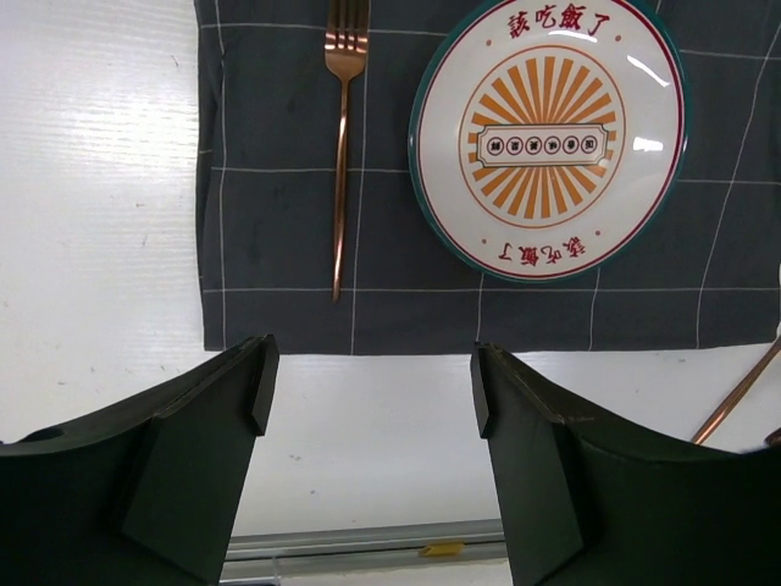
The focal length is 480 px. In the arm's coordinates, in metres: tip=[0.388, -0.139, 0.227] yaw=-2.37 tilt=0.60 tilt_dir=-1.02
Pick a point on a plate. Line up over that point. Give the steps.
Plate: at (549, 122)
Spot straight below the gripper: (341, 236)
Offset right in the picture ≈ 0.147 m
Offset up in the picture ≈ 0.080 m
Picture right, in the arm's axes = (cos(yaw), sin(yaw)) = (cos(-2.37), sin(-2.37)) = (-0.717, -0.697)
Picture up, in the arm's axes = (-sin(yaw), cos(yaw)) = (0.697, -0.717)
Move = offset right × picture right + offset up × picture up = 0.147 × (-0.717, -0.697) + 0.080 × (0.697, -0.717) = (-0.050, -0.160) m
Target = tip + move = (0.388, -0.139) + (-0.050, -0.160) = (0.338, -0.299) m
Distance to move = √((-0.050)² + (-0.160)²) = 0.168 m
Lined up before the move (within 0.02 m)? 0.168 ≥ 0.02, so no
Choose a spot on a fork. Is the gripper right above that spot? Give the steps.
Fork: at (337, 42)
Spot straight below the gripper: (341, 236)
Offset right in the picture ≈ 0.000 m
Offset up in the picture ≈ 0.126 m
Picture right, in the arm's axes = (cos(yaw), sin(yaw)) = (cos(-2.37), sin(-2.37)) = (-0.717, -0.697)
Picture up, in the arm's axes = (-sin(yaw), cos(yaw)) = (0.697, -0.717)
Move = offset right × picture right + offset up × picture up = 0.000 × (-0.717, -0.697) + 0.126 × (0.697, -0.717) = (0.088, -0.090) m
Target = tip + move = (0.388, -0.139) + (0.088, -0.090) = (0.476, -0.229) m
Distance to move = √(0.088² + (-0.090)²) = 0.126 m
Lined up (within 0.02 m)? 0.126 ≥ 0.02, so no
